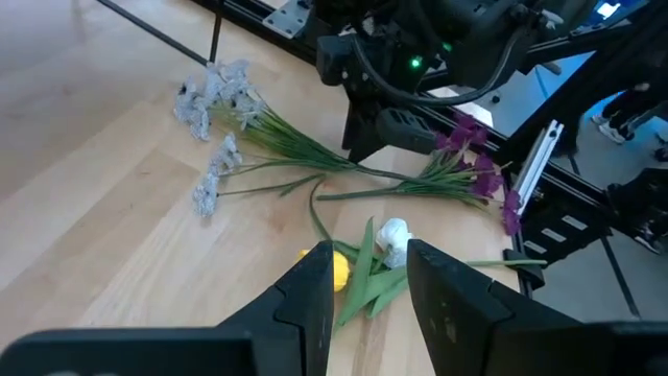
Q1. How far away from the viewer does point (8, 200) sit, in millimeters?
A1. Roughly 239 mm.

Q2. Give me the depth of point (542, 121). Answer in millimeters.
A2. Roughly 499 mm.

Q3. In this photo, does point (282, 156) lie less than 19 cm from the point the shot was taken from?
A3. No.

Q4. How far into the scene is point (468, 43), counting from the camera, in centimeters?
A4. Roughly 24.4 cm.

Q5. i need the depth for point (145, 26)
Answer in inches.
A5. Roughly 16.5 in.

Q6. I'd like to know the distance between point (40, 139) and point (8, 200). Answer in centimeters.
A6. Roughly 6.2 cm.

